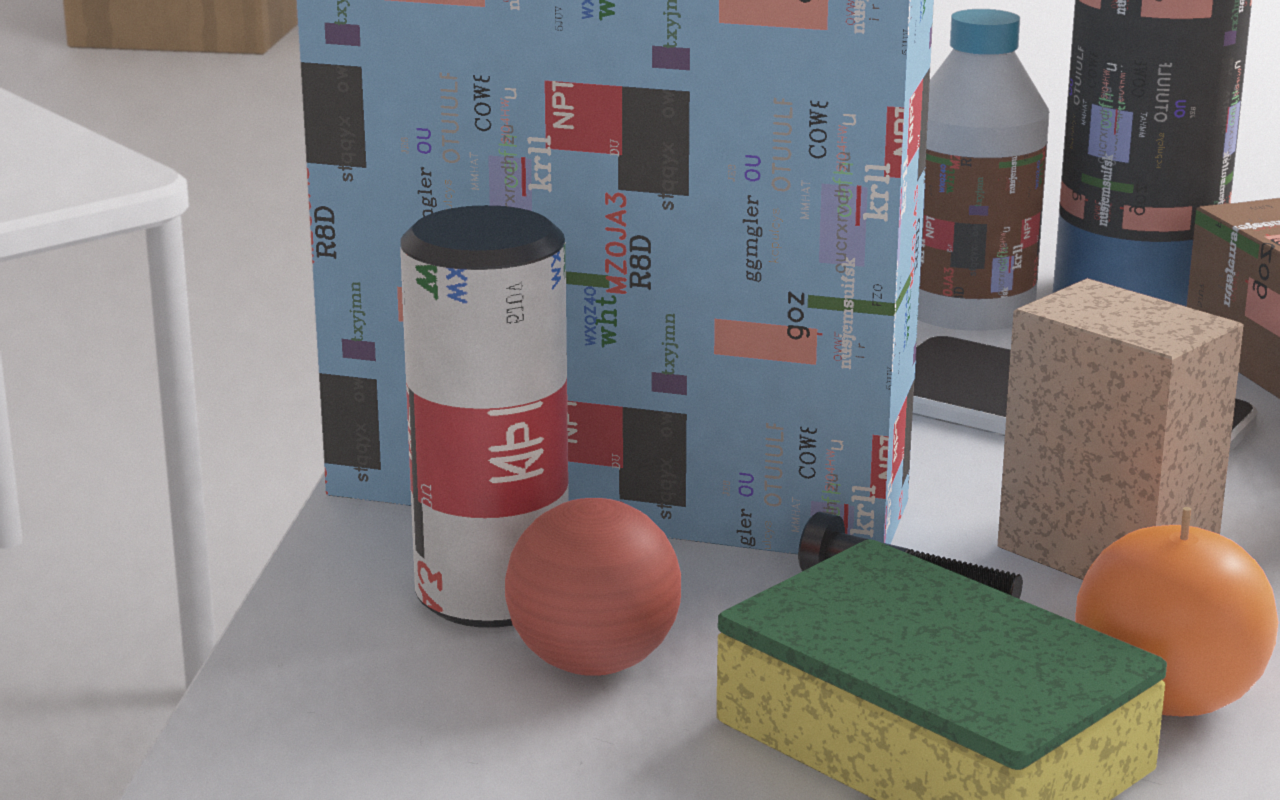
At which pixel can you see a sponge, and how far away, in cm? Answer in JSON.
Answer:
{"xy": [936, 685], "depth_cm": 65.9}

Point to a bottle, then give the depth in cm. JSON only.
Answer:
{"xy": [982, 178], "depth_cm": 99.3}

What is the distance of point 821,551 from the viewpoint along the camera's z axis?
79.1 cm

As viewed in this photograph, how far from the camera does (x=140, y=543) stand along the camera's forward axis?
222.7cm

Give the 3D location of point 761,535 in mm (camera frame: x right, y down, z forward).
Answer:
(43, 48, 819)

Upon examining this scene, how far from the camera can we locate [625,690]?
28.81 inches

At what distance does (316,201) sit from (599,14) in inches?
5.09

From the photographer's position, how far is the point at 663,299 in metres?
0.795

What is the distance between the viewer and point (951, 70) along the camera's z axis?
3.266ft

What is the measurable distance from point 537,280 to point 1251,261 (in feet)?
1.210

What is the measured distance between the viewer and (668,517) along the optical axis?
0.827 m

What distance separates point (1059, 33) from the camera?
1.515m

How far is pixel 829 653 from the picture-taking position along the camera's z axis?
676 millimetres

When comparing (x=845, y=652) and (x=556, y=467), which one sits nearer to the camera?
(x=845, y=652)

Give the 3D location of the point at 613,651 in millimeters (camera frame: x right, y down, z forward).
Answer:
(-8, 79, 716)

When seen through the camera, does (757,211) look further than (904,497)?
No

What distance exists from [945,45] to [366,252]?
75.1 centimetres

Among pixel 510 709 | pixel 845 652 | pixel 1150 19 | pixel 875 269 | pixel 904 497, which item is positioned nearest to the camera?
pixel 845 652

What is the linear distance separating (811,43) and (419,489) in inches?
7.67
